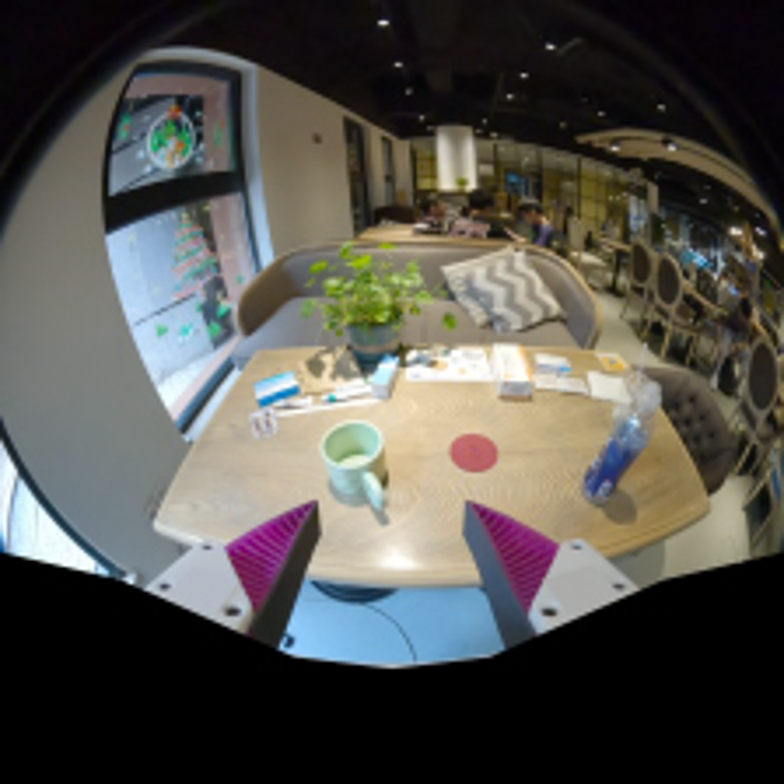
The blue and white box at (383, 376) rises 3.6 centimeters from the tabletop.
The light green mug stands 8.2 centimeters high.
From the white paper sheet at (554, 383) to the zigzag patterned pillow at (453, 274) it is 94.5 centimeters.
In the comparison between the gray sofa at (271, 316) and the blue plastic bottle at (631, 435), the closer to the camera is the blue plastic bottle.
